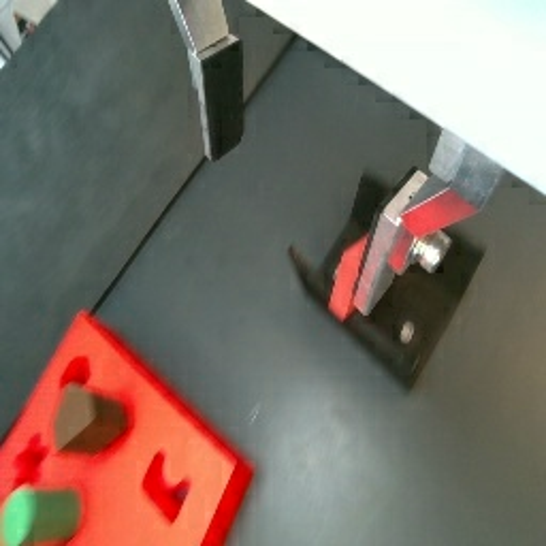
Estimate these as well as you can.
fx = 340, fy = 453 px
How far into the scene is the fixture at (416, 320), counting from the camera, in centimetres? 29.8 centimetres
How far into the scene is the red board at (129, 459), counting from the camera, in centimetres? 29.7 centimetres
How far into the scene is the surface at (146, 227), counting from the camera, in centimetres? 43.6 centimetres
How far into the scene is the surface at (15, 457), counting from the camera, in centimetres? 33.7 centimetres
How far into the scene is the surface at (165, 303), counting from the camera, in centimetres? 40.2 centimetres
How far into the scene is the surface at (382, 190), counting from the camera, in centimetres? 31.8 centimetres
